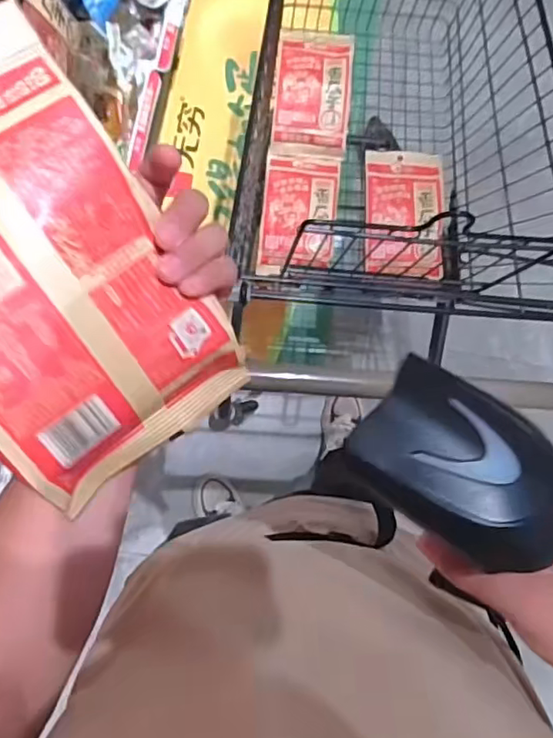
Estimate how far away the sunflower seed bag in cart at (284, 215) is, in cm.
98.9
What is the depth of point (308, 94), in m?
0.984
